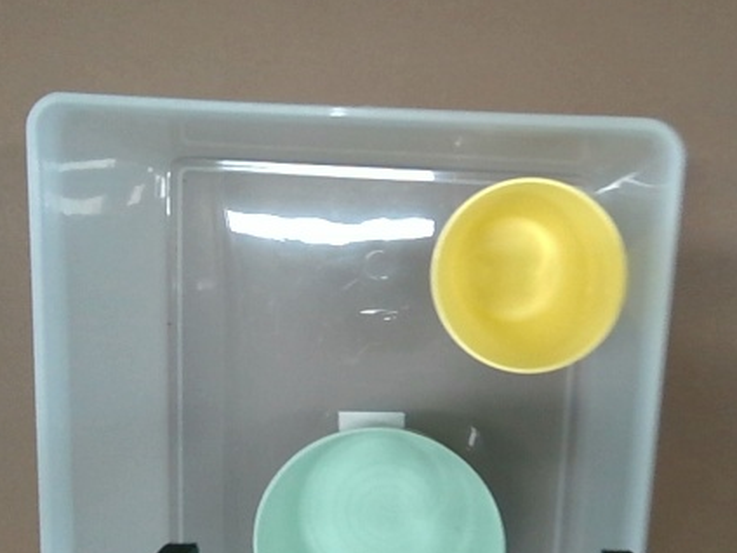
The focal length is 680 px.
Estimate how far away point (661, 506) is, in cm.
36.5
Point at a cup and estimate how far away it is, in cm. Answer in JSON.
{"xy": [529, 273], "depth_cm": 34.5}
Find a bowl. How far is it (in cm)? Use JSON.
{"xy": [381, 543], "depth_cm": 36.8}
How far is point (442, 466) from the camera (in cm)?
36.4
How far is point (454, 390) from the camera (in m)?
0.360
